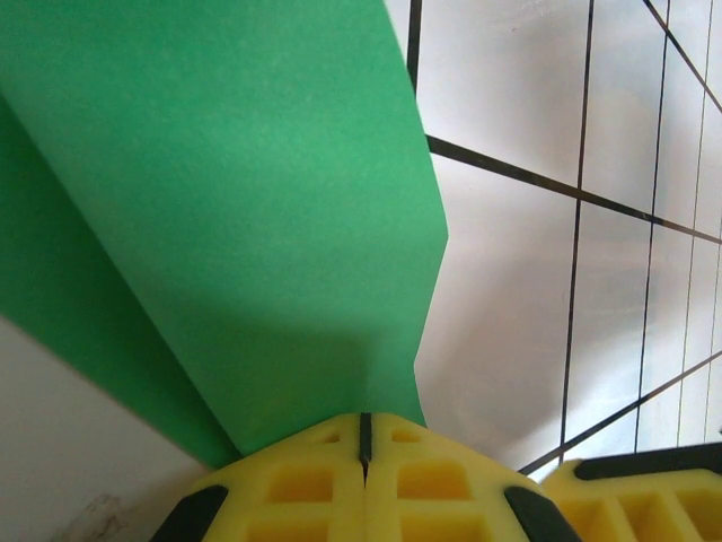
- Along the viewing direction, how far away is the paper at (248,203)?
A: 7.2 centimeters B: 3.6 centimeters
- A
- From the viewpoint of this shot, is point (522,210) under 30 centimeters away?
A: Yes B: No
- A
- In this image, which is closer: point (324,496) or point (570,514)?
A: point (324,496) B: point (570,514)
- A
